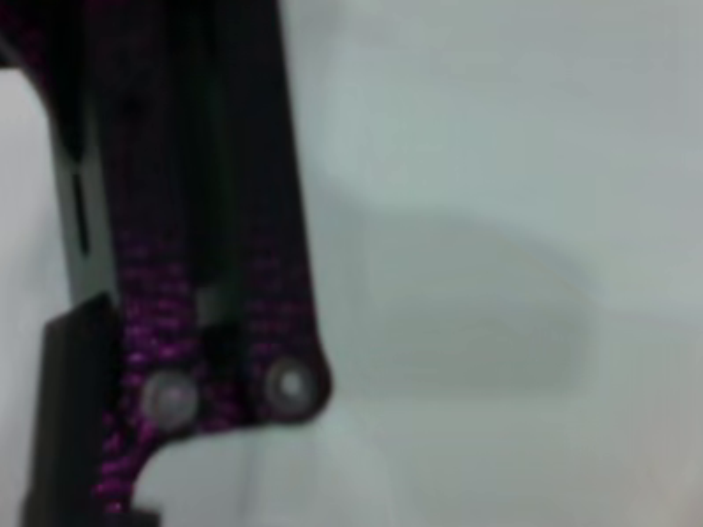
### The surface at 353,104 — depth in cm? Answer in a sentence.
The estimated depth of the surface at 353,104 from the camera is 33.1 centimeters.

### Please give distance of the surface at 467,452 from the surface at 501,254. Report lengths in cm. Answer in a sentence.
The Euclidean distance from the surface at 467,452 to the surface at 501,254 measures 6.8 centimeters.

### Which is closer to the camera if you compare the surface at 333,219 and the surface at 349,43? Answer in a sentence.
Between the surface at 333,219 and the surface at 349,43, the one more in the foreground is the surface at 333,219.

### farther from camera: the surface at 467,452 or the surface at 358,27? Answer in a sentence.
Given the surface at 467,452 and the surface at 358,27, the farther one from the lens is the surface at 358,27.

### What is the distance between the camera and the surface at 501,254 in cm? Answer in a sentence.
Along the camera's viewing axis, the surface at 501,254 is 31.1 centimeters out.

### From the surface at 488,242, how far is the surface at 333,219 in cm? Reply in plain English.
Straight-line distance, the surface at 488,242 to the surface at 333,219: 4.7 centimeters.

### Give an estimate of the distance between the surface at 353,104 and the surface at 358,27. Report lengths in cm. Answer in a sentence.
From the surface at 353,104 to the surface at 358,27 it is 3.6 centimeters.

### The surface at 488,242: less than 63 centimeters from camera?
Yes

